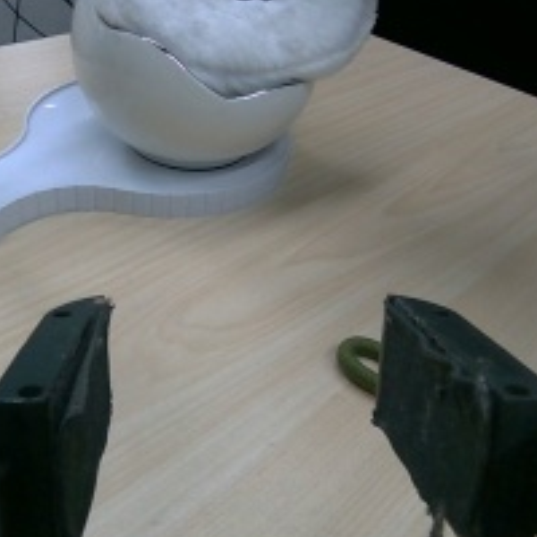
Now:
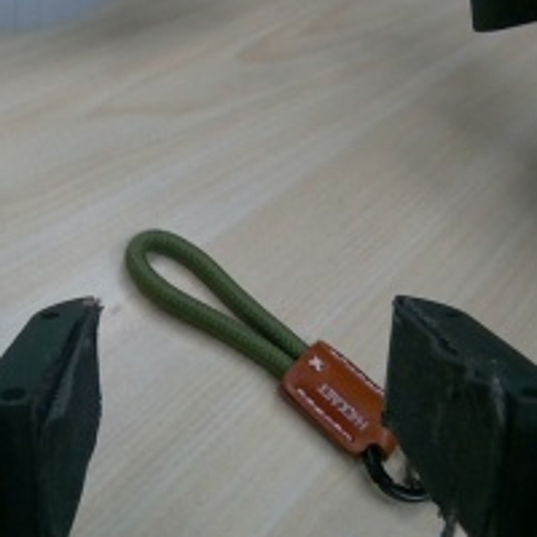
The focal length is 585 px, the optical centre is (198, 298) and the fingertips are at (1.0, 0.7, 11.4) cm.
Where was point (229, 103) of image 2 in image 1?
[386, 246]
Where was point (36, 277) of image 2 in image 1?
[274, 376]
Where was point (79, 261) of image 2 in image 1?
[302, 363]
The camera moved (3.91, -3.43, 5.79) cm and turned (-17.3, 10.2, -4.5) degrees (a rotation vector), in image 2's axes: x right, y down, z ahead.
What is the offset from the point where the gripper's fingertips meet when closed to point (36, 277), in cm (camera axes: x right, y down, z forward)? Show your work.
In image 1: (274, 376)
Lens distortion: small
With the camera's turn undone = (274, 376) rotated by (17.3, -10.2, 4.5) degrees = (170, 199)
Parallax in x = 170 - 36 = 134 px
Pixels from centre = 170 - 198 = -28 px
Depth = (focal length · move right - pixels from centre · move ahead) / parallax = (585 · 3.91 - (-28) · 5.79) / 134 = (2287.35 - (-162.12)) / 134 = 2449.47 / 134 = 18.3 cm
Right of the camera = (x - centre x) · depth / focal length = (36 - 198) · 18.3 / 585 = -5.1 cm
Down from the camera = (y - centre y) · depth / focal length = (277 - 298) · 18.3 / 585 = -0.7 cm
Offset = (right, down, depth) - fingertips = (-5.1, -0.7, 18.3) - (1.0, 0.7, 11.4) = (-6.1, -1.4, 6.9) cm
Would the fingertips close on that exact spot? no
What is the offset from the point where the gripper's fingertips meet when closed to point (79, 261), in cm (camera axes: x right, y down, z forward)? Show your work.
In image 1: (302, 363)
Lens distortion: small
With the camera's turn undone = (302, 363) rotated by (17.3, -10.2, 4.5) degrees = (198, 189)
Parallax in x = 198 - 79 = 119 px
Pixels from centre = 198 - 198 = 0 px
Depth = (focal length · move right - pixels from centre · move ahead) / parallax = (585 · 3.91 - 0 · 5.79) / 119 = (2287.35 - 0) / 119 = 2287.35 / 119 = 19.2 cm
Right of the camera = (x - centre x) · depth / focal length = (79 - 198) · 19.2 / 585 = -3.9 cm
Down from the camera = (y - centre y) · depth / focal length = (261 - 298) · 19.2 / 585 = -1.2 cm
Offset = (right, down, depth) - fingertips = (-3.9, -1.2, 19.2) - (1.0, 0.7, 11.4) = (-4.9, -1.9, 7.8) cm
Would the fingertips close on that exact spot? no
